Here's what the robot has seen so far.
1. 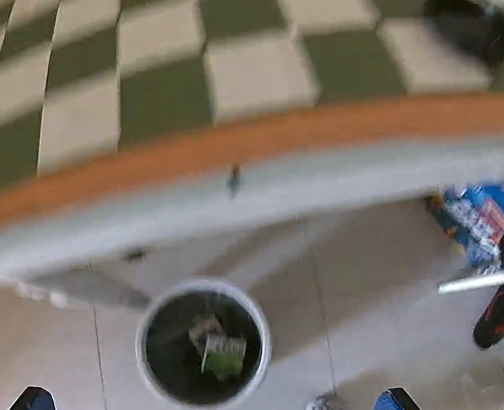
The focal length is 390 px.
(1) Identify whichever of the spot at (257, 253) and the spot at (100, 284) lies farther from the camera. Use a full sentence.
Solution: Between the spot at (257, 253) and the spot at (100, 284), the object deeper in the scene is the spot at (257, 253).
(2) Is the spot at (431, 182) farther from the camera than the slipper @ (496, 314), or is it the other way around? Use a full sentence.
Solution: In this photo, of the spot at (431, 182) and the slipper @ (496, 314), the more distant one is the slipper @ (496, 314).
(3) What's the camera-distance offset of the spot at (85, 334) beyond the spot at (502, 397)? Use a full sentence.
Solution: The spot at (85, 334) sits deeper in the scene than the spot at (502, 397), by 201 mm.
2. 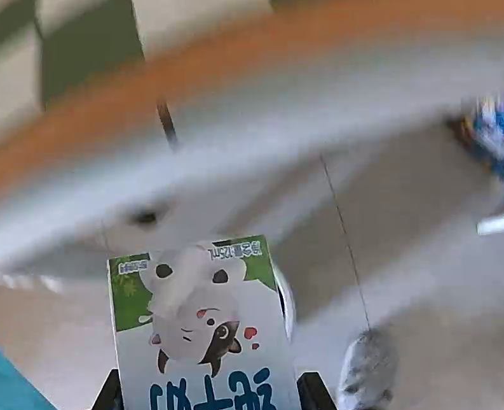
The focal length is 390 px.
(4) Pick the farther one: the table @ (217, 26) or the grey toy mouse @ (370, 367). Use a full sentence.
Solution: Comparing the table @ (217, 26) with the grey toy mouse @ (370, 367), the object at greater depth is the grey toy mouse.
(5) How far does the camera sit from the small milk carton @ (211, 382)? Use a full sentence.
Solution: The depth at the small milk carton @ (211, 382) is 99 mm.
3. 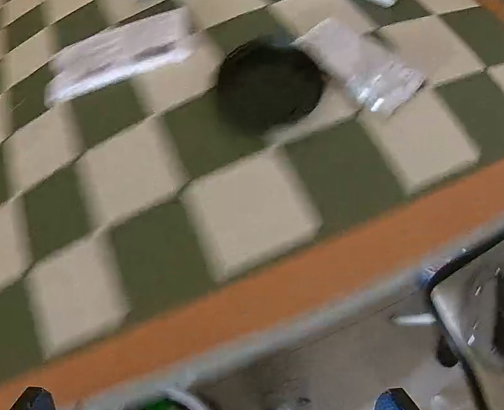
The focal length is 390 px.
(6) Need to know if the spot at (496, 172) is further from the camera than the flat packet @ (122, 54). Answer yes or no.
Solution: No
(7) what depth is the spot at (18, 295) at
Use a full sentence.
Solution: The distance from the camera to the spot at (18, 295) is 285 mm.
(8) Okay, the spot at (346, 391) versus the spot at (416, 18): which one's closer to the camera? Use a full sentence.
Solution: Weighing the spot at (346, 391) against the spot at (416, 18) for camera distance, the nearer is the spot at (416, 18).
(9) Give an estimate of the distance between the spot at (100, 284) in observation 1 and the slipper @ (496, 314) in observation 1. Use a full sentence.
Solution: The distance separating the spot at (100, 284) in observation 1 and the slipper @ (496, 314) in observation 1 is roughly 915 mm.
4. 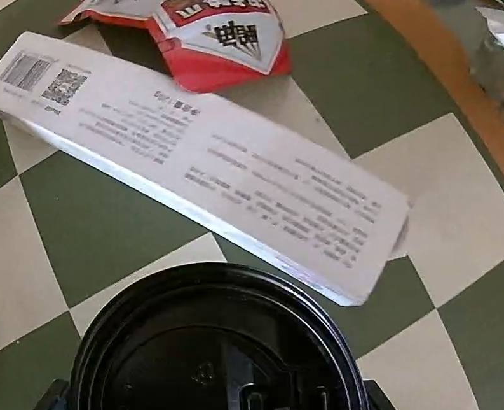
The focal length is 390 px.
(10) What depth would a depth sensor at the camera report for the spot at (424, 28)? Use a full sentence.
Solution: Measured from the camera, the spot at (424, 28) is 223 mm away.
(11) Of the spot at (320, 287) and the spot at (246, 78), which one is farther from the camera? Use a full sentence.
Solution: Out of the spot at (246, 78) and the spot at (320, 287), the one further from the camera is the spot at (246, 78).
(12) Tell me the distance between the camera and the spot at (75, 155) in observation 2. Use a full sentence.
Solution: The spot at (75, 155) in observation 2 sits 194 mm from the camera.
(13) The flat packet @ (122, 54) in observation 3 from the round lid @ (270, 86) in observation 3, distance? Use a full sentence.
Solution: The straight-line distance between the flat packet @ (122, 54) in observation 3 and the round lid @ (270, 86) in observation 3 is 162 mm.
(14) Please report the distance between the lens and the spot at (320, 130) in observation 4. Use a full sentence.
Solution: The distance between the lens and the spot at (320, 130) in observation 4 is 197 mm.
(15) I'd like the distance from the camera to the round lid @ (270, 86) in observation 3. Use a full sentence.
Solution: The z-distance from the camera to the round lid @ (270, 86) in observation 3 is 324 mm.
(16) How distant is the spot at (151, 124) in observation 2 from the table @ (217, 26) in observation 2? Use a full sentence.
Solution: The table @ (217, 26) in observation 2 and the spot at (151, 124) in observation 2 sit about 64 mm from each other.
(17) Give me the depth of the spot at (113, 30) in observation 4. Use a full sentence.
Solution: The depth of the spot at (113, 30) in observation 4 is 220 mm.
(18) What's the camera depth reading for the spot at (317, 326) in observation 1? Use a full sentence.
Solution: In camera coordinates, the spot at (317, 326) in observation 1 has a depth of 879 mm.
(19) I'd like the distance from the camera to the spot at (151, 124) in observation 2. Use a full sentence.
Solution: The spot at (151, 124) in observation 2 is at a depth of 187 mm.
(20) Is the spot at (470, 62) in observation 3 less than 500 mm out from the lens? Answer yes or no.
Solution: Yes
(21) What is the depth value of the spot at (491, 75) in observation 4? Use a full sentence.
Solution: From the lens, the spot at (491, 75) in observation 4 is about 199 mm away.
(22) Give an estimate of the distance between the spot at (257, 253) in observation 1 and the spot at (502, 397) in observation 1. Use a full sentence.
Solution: The straight-line distance between the spot at (257, 253) in observation 1 and the spot at (502, 397) in observation 1 is 721 mm.
